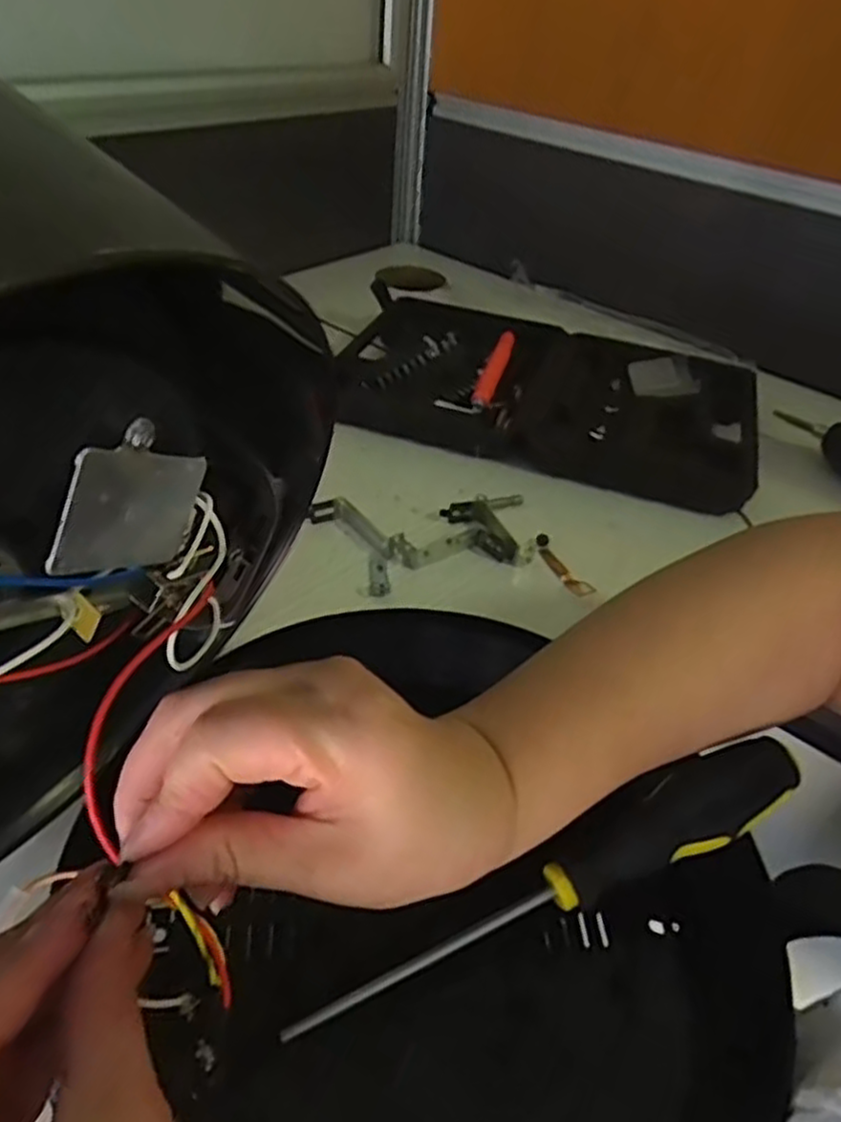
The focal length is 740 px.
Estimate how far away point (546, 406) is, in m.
0.595
